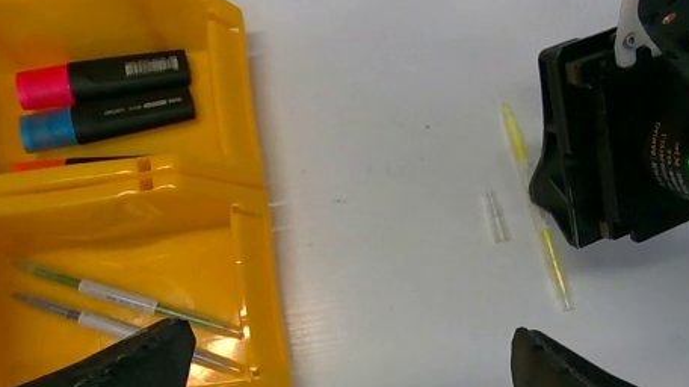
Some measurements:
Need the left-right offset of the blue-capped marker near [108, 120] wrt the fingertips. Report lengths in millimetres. left: 158 mm
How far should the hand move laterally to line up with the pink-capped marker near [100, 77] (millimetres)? left: 165 mm
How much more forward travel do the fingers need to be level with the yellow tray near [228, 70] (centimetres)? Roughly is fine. 23 cm
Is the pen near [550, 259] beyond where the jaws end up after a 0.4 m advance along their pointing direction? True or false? false
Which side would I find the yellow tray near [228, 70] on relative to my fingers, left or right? left
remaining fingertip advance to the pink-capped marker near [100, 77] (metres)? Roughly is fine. 0.24 m
